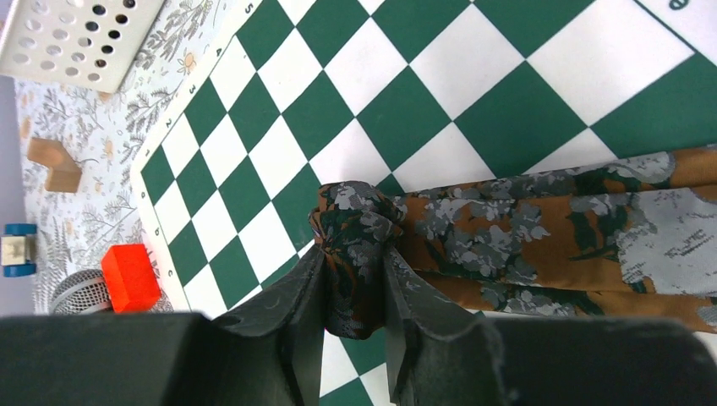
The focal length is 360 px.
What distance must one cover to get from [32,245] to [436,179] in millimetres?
512

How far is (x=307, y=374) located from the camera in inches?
3.37

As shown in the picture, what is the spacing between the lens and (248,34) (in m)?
0.237

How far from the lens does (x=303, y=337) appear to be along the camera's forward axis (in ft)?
0.259

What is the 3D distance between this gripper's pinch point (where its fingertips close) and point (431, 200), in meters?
0.040

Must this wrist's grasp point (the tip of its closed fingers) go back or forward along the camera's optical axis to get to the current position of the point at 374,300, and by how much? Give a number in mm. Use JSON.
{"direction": "back", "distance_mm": 26}

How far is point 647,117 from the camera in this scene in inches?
4.93

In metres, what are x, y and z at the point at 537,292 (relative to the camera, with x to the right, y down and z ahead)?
(0.067, 0.032, 0.137)

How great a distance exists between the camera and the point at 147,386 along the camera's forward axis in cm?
3.0

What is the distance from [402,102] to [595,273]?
0.109 metres

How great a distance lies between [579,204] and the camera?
123 mm

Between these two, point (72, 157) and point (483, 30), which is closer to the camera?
point (483, 30)

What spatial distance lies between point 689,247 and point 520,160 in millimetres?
61

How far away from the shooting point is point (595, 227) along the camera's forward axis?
0.392ft

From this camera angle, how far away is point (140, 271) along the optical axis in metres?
0.285

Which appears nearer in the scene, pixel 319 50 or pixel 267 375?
pixel 267 375

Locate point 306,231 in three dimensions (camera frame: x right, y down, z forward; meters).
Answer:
(-0.031, 0.014, 0.206)

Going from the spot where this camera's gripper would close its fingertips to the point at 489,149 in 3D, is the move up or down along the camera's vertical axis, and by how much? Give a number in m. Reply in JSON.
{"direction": "up", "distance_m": 0.043}

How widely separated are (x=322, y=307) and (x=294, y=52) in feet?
0.529

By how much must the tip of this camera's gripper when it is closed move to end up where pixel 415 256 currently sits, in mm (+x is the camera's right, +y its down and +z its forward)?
(26, 3, 10)

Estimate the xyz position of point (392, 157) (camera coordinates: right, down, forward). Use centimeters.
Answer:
(1.6, -2.4, 17.8)

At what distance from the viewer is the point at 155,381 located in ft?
0.101

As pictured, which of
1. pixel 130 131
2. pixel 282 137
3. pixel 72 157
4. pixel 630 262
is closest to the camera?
pixel 630 262

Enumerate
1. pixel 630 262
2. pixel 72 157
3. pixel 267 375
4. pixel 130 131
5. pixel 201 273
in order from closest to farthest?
pixel 267 375
pixel 630 262
pixel 201 273
pixel 130 131
pixel 72 157

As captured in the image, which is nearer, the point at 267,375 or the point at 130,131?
the point at 267,375

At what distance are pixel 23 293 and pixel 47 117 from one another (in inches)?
9.09

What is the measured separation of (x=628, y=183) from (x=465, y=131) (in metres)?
0.064
